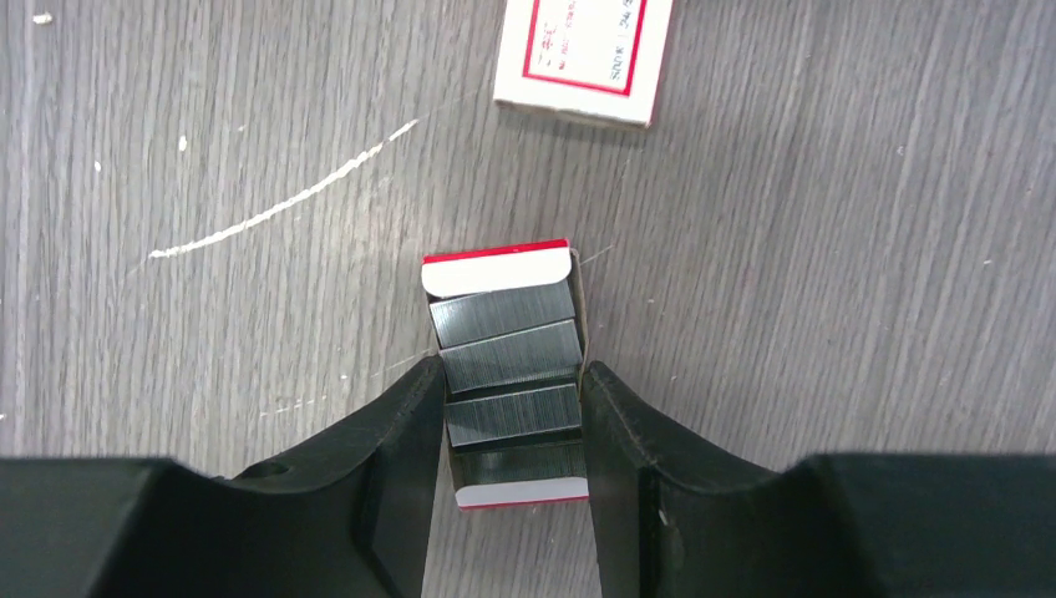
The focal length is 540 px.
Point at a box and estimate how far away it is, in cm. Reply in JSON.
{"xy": [580, 46], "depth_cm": 12.7}
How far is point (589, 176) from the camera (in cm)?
14.5
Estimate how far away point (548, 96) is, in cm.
12.9
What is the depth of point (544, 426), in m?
0.14
